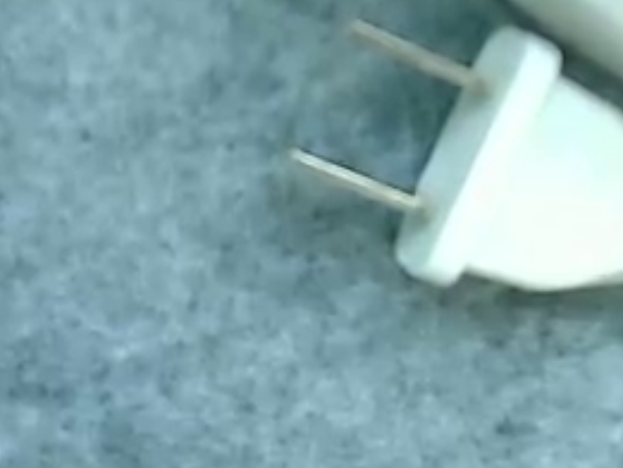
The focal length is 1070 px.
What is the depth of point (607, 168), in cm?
10.1
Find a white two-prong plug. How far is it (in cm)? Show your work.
Location: (545, 192)
Endpoints: (539, 290), (566, 79)
Size in the image = sqrt((566 - 539)^2 + (290 - 79)^2) = 213 px
Real size: about 2.0 cm
Depth = focal length * real size / size in the image = 1070 * 2.0 / 213 = 10.0 cm
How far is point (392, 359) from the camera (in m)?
0.116
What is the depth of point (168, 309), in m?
0.114
